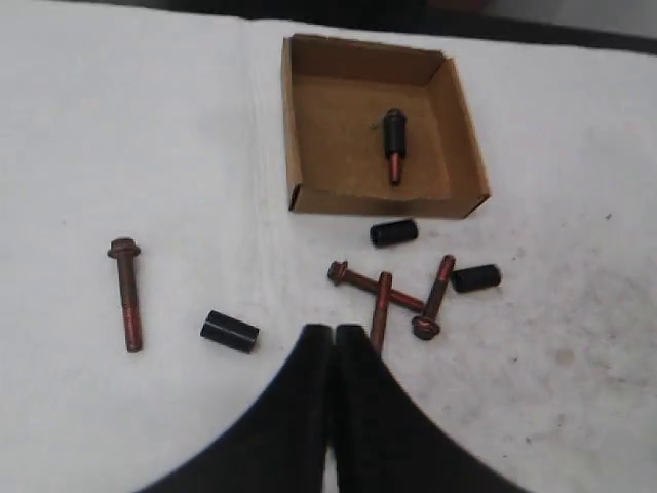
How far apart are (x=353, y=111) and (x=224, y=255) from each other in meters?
0.181

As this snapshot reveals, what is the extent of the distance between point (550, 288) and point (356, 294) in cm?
16.2

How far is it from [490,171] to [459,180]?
4.9 cm

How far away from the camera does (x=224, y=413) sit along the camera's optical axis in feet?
1.016

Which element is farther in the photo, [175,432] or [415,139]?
[415,139]

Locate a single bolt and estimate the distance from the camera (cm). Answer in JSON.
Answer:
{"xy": [126, 293], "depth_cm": 32.5}

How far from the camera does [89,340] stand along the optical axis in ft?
1.029

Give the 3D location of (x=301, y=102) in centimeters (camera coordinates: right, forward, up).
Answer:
(-2.5, 44.3, 10.7)

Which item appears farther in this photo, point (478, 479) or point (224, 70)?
point (224, 70)

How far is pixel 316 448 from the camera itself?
69mm

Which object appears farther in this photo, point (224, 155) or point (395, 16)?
point (395, 16)

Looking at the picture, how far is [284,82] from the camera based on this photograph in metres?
0.403

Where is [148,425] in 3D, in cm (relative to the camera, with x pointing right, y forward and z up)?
(-10.6, 29.8, -11.7)

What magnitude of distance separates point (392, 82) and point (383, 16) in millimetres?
93

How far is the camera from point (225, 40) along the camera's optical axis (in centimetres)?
46.1

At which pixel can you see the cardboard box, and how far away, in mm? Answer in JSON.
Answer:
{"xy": [309, 123], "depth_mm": 432}

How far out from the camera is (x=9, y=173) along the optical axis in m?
0.355

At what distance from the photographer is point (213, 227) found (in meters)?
0.368

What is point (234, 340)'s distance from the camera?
318mm
